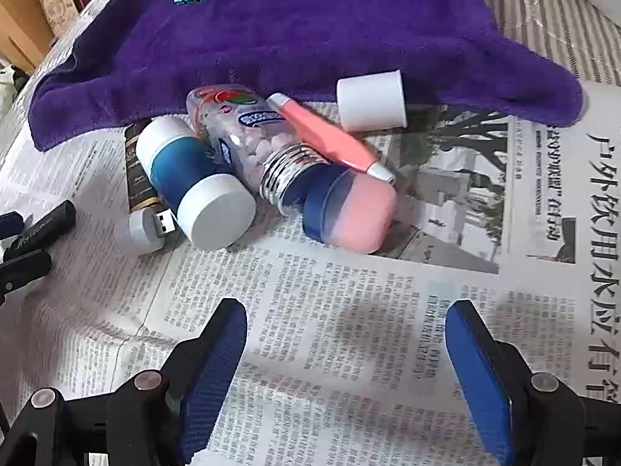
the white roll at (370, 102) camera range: 17.3cm.
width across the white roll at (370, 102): 3.1cm.
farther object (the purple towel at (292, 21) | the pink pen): The purple towel.
